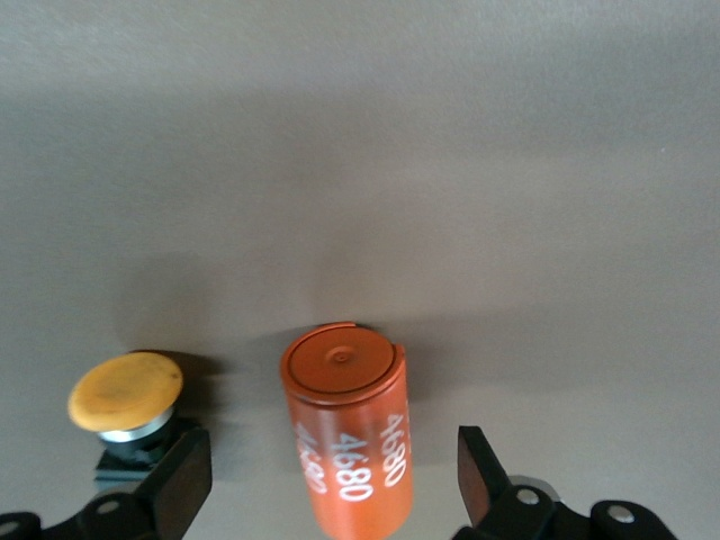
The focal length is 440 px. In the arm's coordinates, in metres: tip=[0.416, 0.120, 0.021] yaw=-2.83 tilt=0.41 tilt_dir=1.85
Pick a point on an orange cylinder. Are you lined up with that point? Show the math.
Orange cylinder: pixel (348, 439)
Going straight down, the gripper lands at: (336, 439)
Error right in the image ≈ 0.005 m
Error up in the image ≈ 0.012 m
Image right, in the arm's axes = (cos(yaw), sin(yaw)) = (cos(-2.83), sin(-2.83)) = (-0.952, -0.307)
Image up, in the arm's axes = (-sin(yaw), cos(yaw)) = (0.307, -0.952)
Move = error right × image right + error up × image up = 0.005 × (-0.952, -0.307) + 0.012 × (0.307, -0.952) = (-0.001, -0.013) m
Goal = tip + move = (0.416, 0.120) + (-0.001, -0.013) = (0.415, 0.107) m
Distance to move = √((-0.001)² + (-0.013)²) = 0.013 m
Lined up (within 0.02 m)? 0.013 < 0.02, so yes
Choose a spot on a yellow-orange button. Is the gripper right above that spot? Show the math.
Yellow-orange button: pixel (124, 395)
Going straight down, the gripper lands at: (336, 439)
Error right in the image ≈ -0.081 m
Error up in the image ≈ 0.016 m
Image right, in the arm's axes = (cos(yaw), sin(yaw)) = (cos(-2.83), sin(-2.83)) = (-0.952, -0.307)
Image up, in the arm's axes = (-sin(yaw), cos(yaw)) = (0.307, -0.952)
Move = error right × image right + error up × image up = -0.081 × (-0.952, -0.307) + 0.016 × (0.307, -0.952) = (0.082, 0.010) m
Goal = tip + move = (0.416, 0.120) + (0.082, 0.010) = (0.498, 0.130) m
Distance to move = √(0.082² + 0.010²) = 0.083 m
Lined up (within 0.02 m)? 0.083 ≥ 0.02, so no
